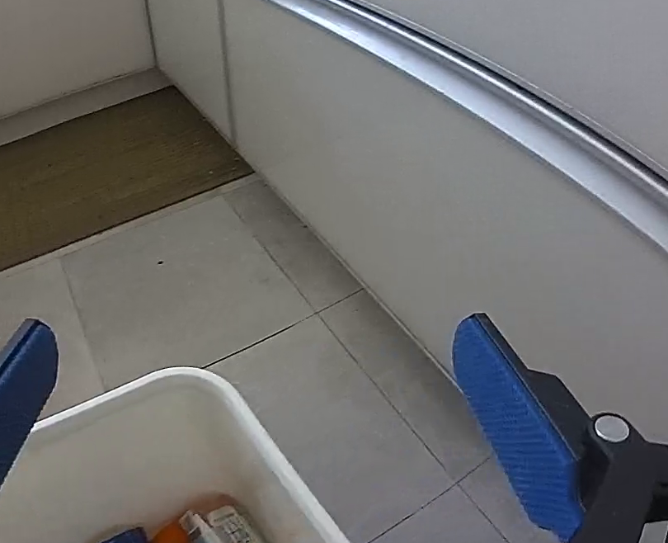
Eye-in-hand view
- range the spot at (279, 516) to the spot at (312, 502) (centimetres): 11
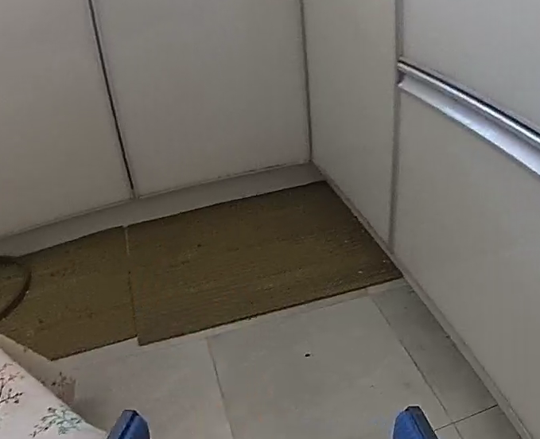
- range the spot at (167, 144) to the spot at (64, 152) (centimetres): 21
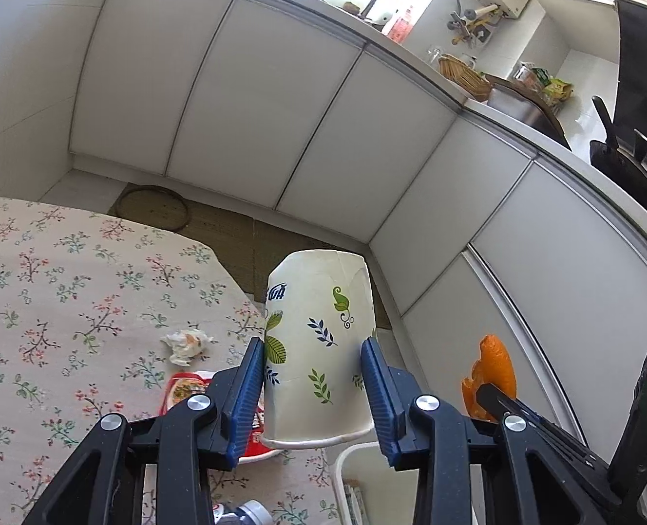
- range the spot at (385, 198) to the spot at (289, 345) (centimetres): 102
